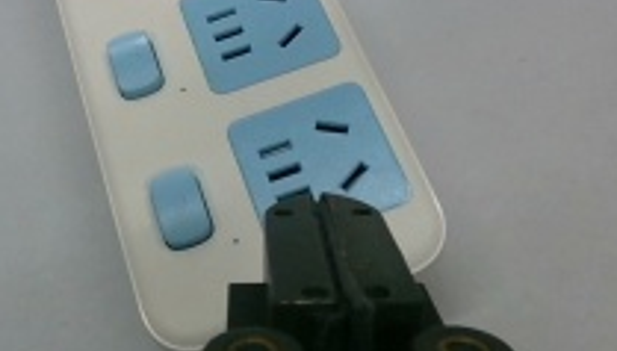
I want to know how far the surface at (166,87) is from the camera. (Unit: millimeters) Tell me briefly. Roughly 160 mm from the viewpoint.
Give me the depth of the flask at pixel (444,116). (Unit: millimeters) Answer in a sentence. There isn't a flask in this view.
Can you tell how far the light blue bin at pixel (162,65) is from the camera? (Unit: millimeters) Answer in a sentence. I can't spot any light blue bin.
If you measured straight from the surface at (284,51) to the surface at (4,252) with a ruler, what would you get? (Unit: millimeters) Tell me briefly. Best guess: 95 mm.
